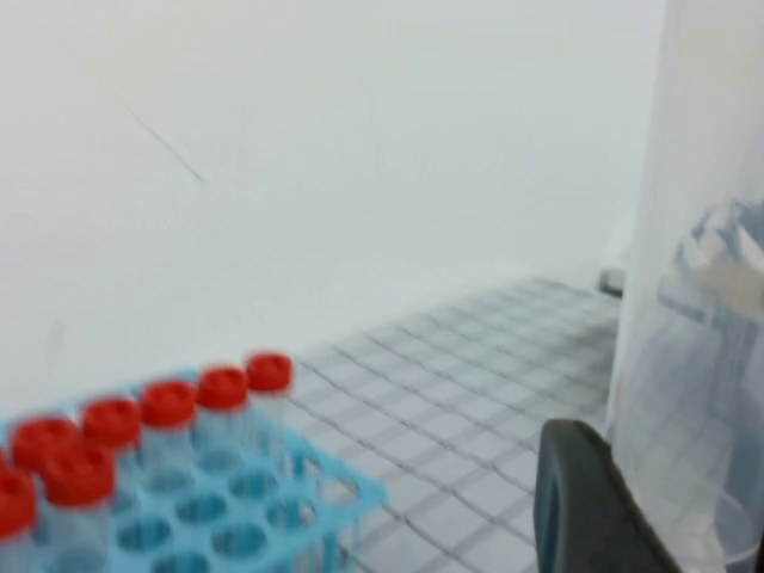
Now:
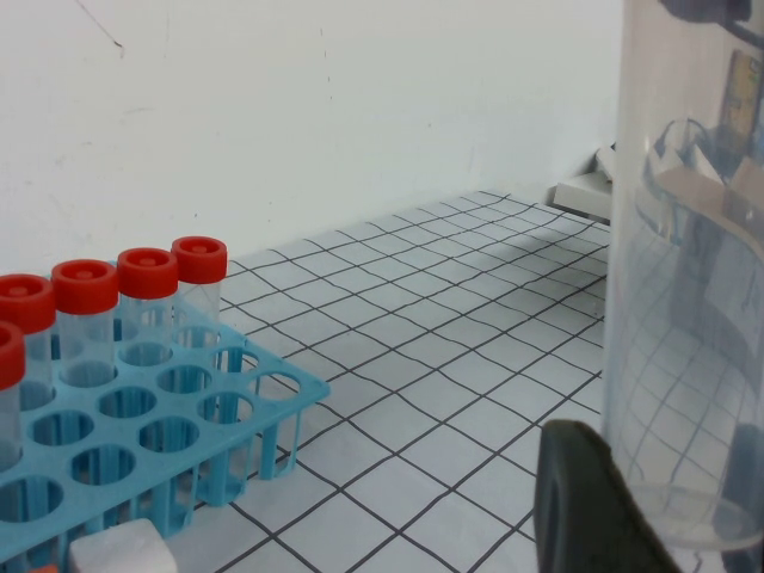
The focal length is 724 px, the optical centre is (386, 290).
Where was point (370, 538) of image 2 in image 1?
out of view
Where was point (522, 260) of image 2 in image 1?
[577, 354]
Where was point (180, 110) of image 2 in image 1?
[252, 231]
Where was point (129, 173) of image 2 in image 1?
[206, 289]
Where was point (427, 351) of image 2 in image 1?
[483, 450]
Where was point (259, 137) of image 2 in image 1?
[322, 249]
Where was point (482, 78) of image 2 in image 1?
[532, 181]
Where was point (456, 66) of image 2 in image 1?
[506, 172]
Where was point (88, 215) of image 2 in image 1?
[169, 328]
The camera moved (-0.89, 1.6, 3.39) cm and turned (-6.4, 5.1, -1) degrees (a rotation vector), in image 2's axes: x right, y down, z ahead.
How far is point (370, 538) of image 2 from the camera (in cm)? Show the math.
In image 1: out of view, so can't triangulate
Depth: about 36.1 cm
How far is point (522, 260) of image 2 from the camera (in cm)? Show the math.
In image 1: (577, 354)
Lens distortion: small
Without the rotation = (577, 354) rotated by (6.4, -5.1, 1) degrees = (508, 275)
Disparity in y = 275 - 260 = 15 px
Pixels from centre = 275 - 290 = -15 px
Depth = (focal length * move down - pixels from centre * move ahead) / disparity = (724 * 1.6 - (-15) * 3.39) / 15 = (1158.4 - (-50.85)) / 15 = 1209.25 / 15 = 80.6 cm
